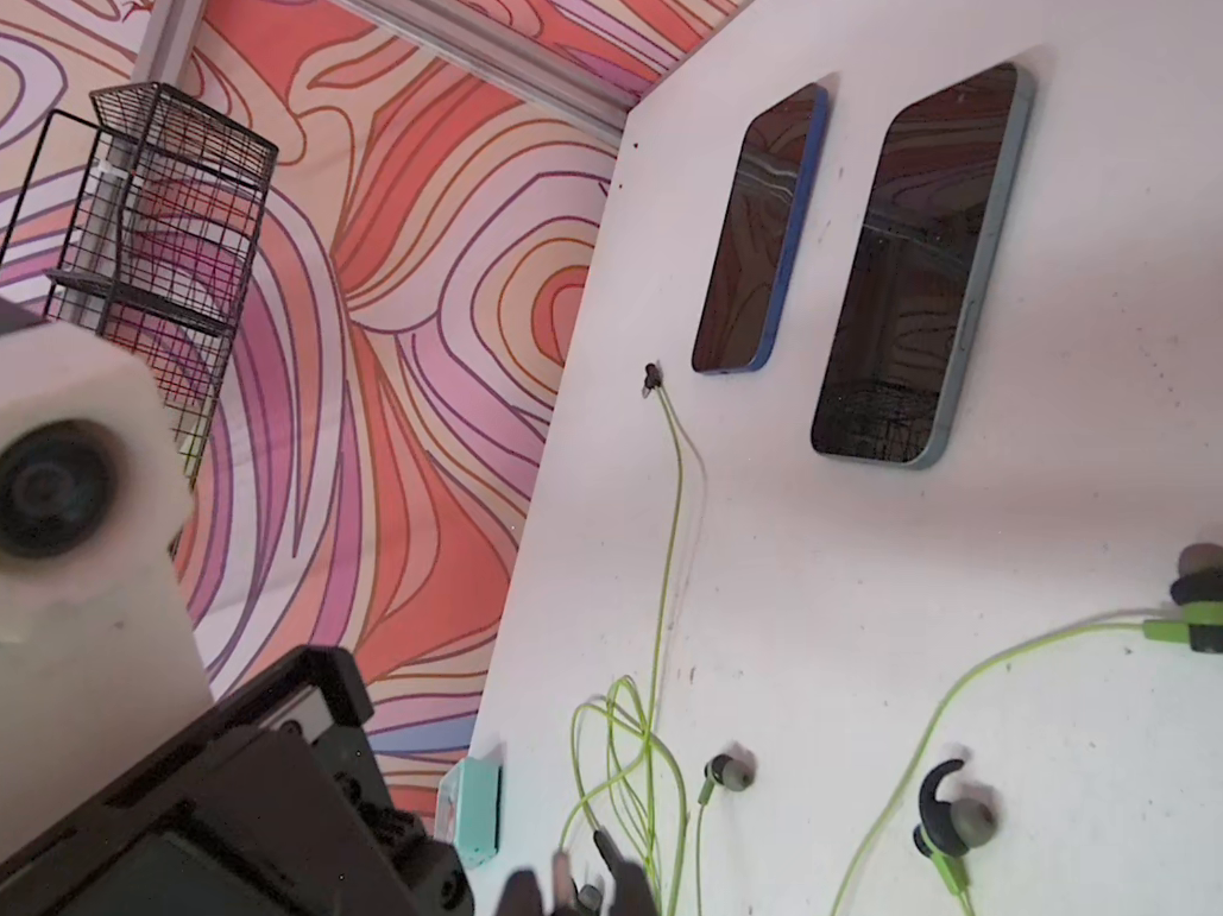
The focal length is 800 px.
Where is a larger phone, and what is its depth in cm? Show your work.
Pixel: (952, 141)
Edges: (872, 460), (970, 77)
Span in the image = √((970 − 872)² + (460 − 77)²) = 395 px
Actual span ≈ 15.2 cm
Depth = focal length × actual span ÷ span in the image = 800 × 15.2 ÷ 395 = 30.8 cm
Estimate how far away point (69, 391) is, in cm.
10.6
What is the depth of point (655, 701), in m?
0.429
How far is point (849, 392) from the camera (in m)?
0.343
